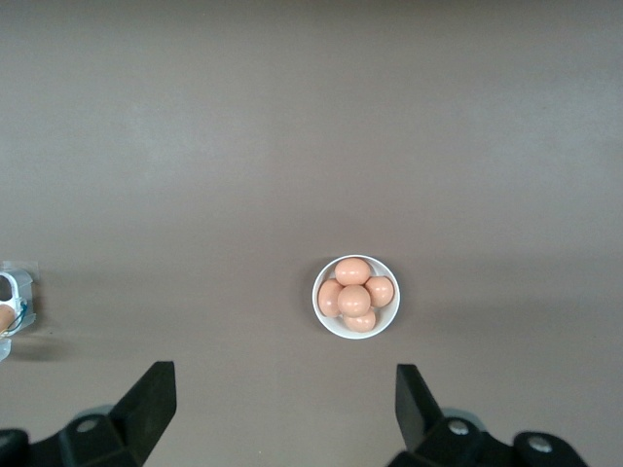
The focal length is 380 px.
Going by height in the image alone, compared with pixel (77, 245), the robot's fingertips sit lower.
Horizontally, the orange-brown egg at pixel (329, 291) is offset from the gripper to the right.
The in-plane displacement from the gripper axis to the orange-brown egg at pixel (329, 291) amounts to 0.036 m to the right and 0.061 m down.
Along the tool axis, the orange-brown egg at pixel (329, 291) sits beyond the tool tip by 0.359 m.
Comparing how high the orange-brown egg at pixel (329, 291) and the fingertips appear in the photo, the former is higher.
